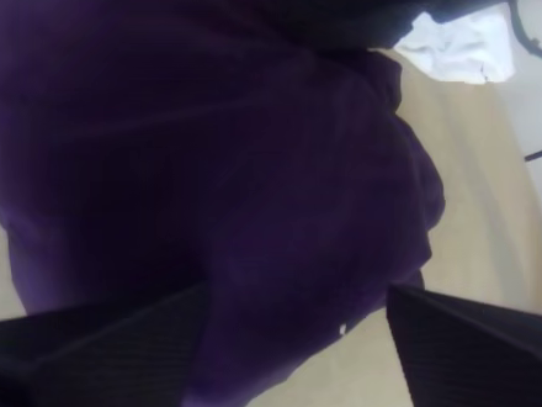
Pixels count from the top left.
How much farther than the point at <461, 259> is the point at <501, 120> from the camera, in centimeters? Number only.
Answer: 21.7
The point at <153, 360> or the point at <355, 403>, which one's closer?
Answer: point at <153, 360>
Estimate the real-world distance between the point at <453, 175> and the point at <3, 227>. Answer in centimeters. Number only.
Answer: 39.2
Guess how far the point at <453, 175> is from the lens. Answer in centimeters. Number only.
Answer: 40.3
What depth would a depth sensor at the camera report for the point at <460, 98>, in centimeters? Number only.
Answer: 47.7
